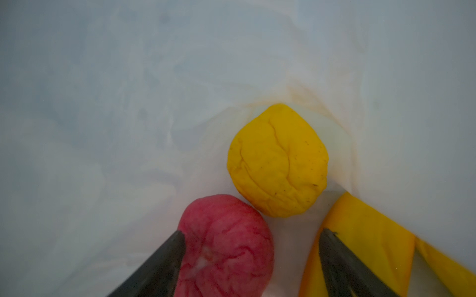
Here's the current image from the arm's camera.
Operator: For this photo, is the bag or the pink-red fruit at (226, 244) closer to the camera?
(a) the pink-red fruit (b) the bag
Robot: a
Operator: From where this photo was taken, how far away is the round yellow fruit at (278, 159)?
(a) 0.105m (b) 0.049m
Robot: a
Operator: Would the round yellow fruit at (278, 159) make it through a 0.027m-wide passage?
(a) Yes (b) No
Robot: b
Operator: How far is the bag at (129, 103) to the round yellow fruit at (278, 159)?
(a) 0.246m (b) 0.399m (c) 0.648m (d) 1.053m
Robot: a
